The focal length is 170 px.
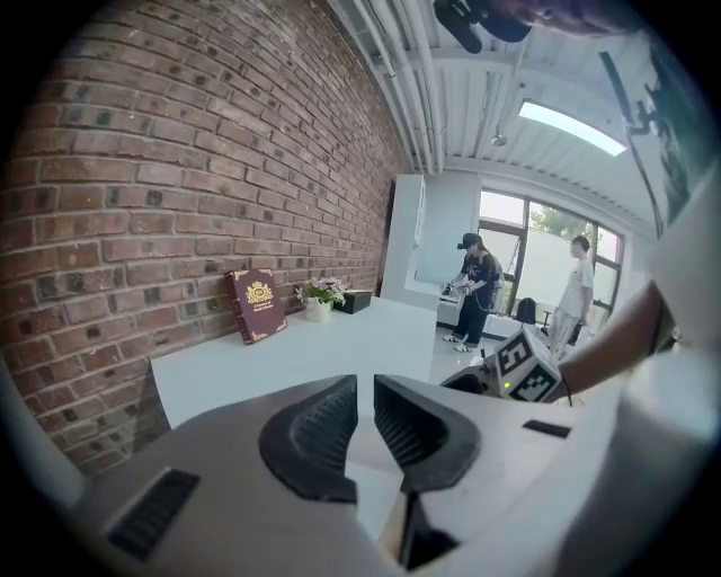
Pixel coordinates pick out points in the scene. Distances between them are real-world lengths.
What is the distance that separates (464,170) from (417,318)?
2.730 meters

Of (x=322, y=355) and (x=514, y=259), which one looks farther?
(x=514, y=259)

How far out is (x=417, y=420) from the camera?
0.064 m

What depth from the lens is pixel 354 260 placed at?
1226 millimetres

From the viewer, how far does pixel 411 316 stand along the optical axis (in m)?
0.944

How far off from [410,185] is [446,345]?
201.4 centimetres

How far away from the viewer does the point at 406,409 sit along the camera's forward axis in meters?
0.072

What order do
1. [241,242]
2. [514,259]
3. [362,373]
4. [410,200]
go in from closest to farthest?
[362,373]
[241,242]
[410,200]
[514,259]

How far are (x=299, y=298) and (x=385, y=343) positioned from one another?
1.377 feet

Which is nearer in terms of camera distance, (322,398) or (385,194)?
(322,398)

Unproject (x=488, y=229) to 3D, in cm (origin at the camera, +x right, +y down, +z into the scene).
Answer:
(217.6, -100.9, 243.0)

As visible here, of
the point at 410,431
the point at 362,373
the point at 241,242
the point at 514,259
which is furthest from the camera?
the point at 514,259

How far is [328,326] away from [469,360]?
1978mm

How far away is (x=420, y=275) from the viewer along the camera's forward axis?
263.3 cm

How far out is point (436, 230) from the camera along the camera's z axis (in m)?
2.451

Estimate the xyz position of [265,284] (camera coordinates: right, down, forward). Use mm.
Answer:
(-322, -12, 528)

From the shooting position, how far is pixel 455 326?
2578mm

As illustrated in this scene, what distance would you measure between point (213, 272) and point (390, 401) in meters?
0.569

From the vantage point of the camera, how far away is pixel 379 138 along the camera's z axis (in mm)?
1116

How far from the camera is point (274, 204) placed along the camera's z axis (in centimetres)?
54.8

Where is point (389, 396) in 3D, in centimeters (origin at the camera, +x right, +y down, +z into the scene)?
(1.6, 6.1, 8.6)

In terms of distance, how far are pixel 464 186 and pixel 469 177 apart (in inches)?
7.19

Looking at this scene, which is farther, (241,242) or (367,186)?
(367,186)
